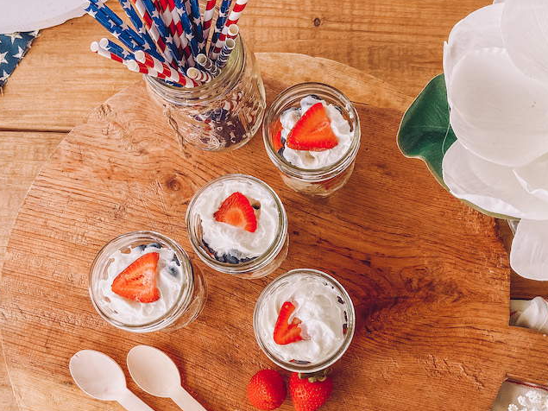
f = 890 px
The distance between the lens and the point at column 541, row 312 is 68.5 centimeters.
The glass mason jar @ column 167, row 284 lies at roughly 65.4 centimeters from the camera.
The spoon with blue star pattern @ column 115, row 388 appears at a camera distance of 66.6 centimeters.
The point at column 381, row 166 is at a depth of 68.5 centimeters.
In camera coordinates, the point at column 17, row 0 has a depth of 75.7 centimeters.
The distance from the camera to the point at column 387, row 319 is 66.9 centimeters.
